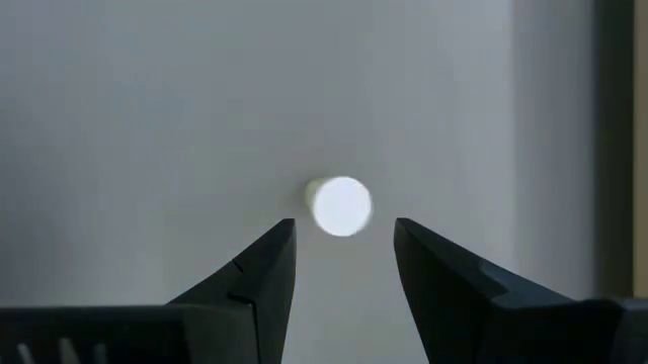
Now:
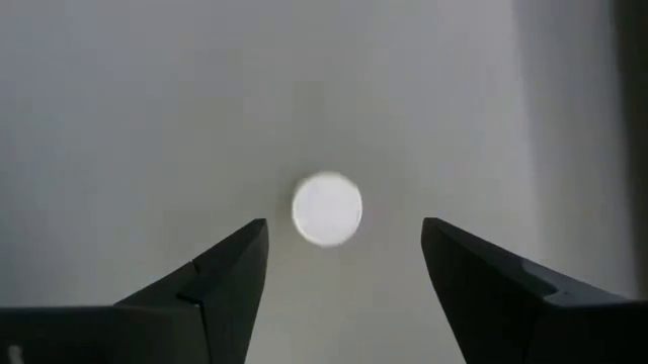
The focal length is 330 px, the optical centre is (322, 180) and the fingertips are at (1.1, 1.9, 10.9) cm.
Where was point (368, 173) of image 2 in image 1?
[372, 174]
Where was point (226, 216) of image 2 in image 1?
[240, 208]
